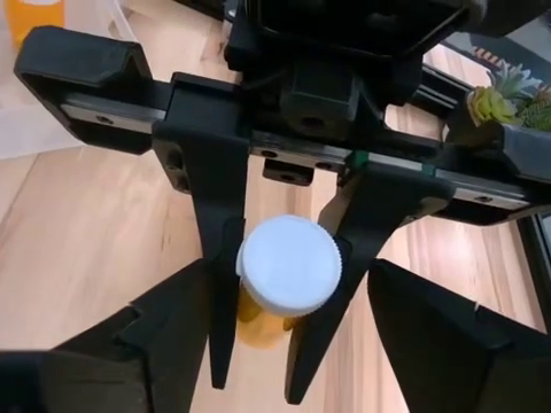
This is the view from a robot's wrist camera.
- Where would the bottle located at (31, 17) be in the camera's coordinate system (x right, y down, z forward)? Give x, y, z in inches.
= -6.4, -5.4, 10.3
